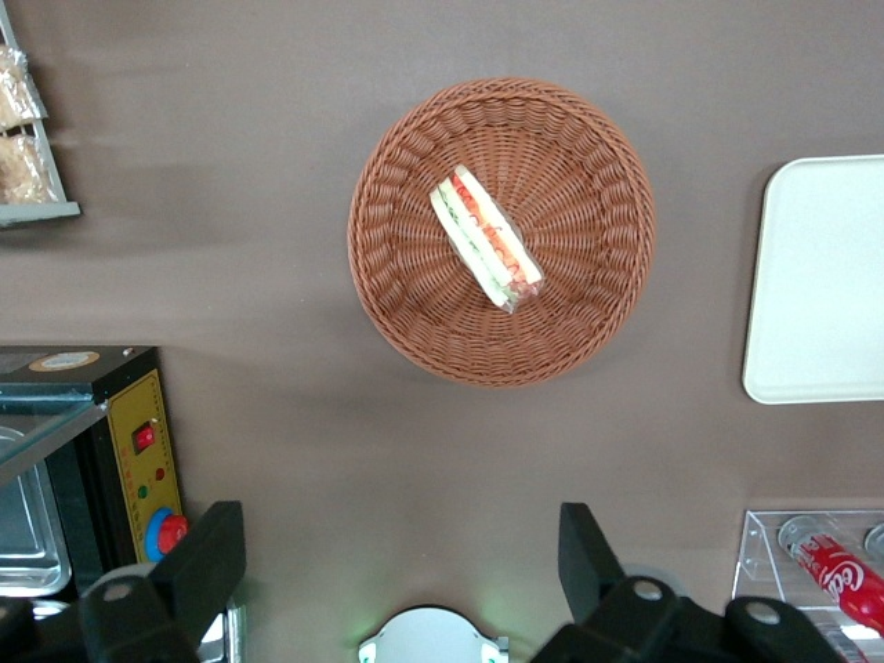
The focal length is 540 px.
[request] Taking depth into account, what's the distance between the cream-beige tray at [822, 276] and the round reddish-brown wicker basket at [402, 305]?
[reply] 451 mm
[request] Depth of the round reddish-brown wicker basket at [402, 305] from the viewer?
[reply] 565 mm
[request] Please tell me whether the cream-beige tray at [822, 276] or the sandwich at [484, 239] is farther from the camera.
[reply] the cream-beige tray
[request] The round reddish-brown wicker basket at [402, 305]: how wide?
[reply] 290 mm
